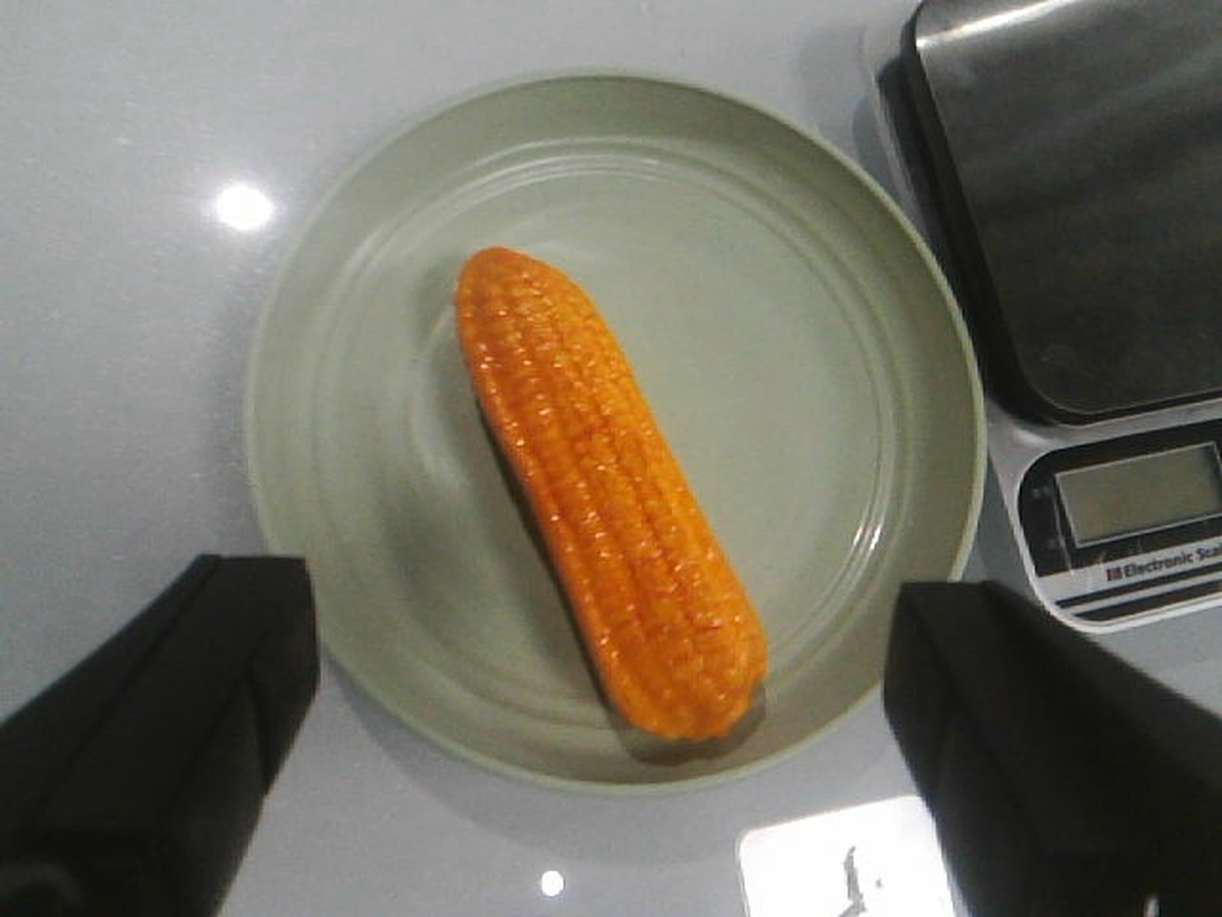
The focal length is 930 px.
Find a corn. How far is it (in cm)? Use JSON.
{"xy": [669, 621], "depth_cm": 22.0}
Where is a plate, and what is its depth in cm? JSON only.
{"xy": [783, 316], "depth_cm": 28.7}
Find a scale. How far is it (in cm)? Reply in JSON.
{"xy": [1054, 125], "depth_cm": 28.3}
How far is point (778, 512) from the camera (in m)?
0.27
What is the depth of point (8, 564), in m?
0.24
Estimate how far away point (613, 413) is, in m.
0.23
